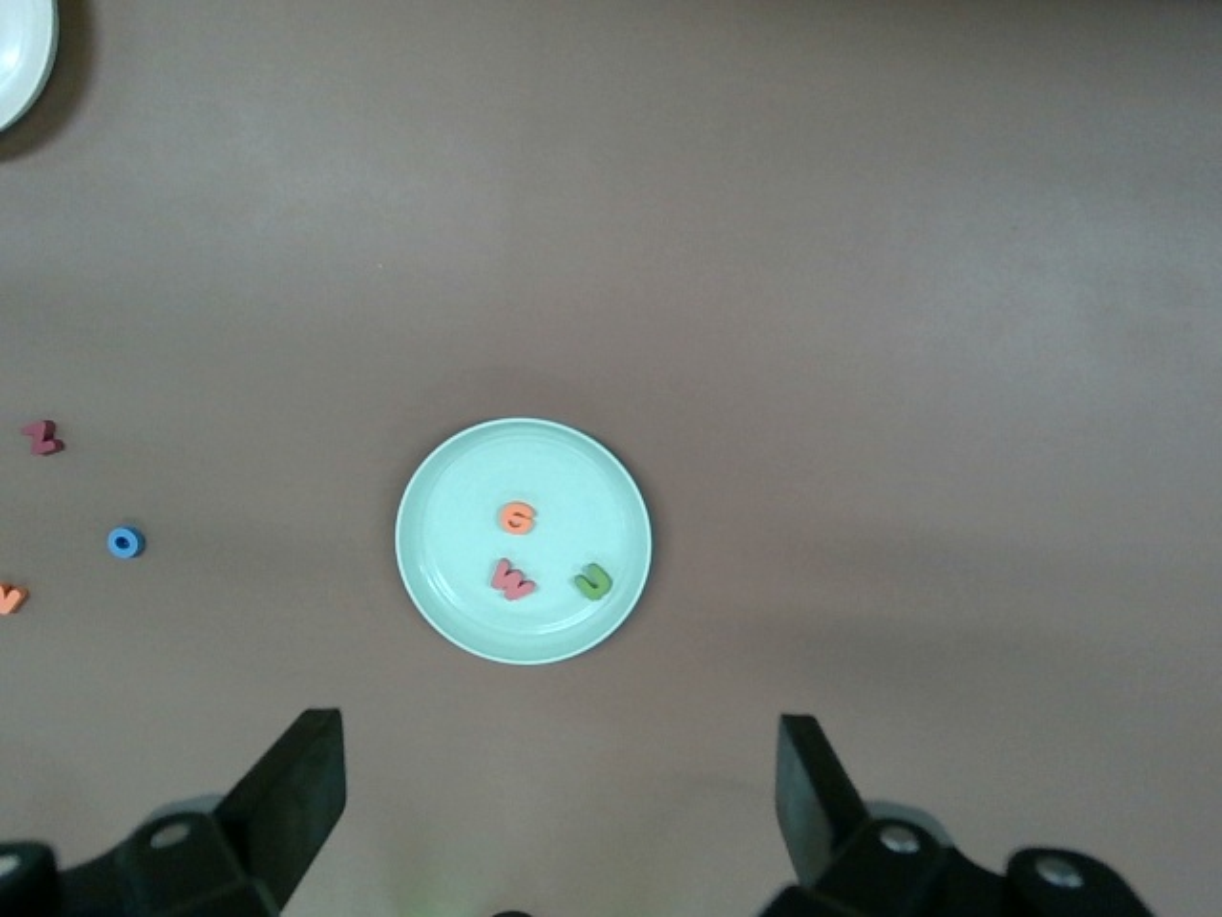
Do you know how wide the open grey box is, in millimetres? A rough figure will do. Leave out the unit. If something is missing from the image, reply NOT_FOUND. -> NOT_FOUND
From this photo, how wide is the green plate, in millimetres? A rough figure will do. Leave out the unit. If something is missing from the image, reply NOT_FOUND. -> 199
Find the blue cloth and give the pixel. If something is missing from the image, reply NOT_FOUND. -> NOT_FOUND
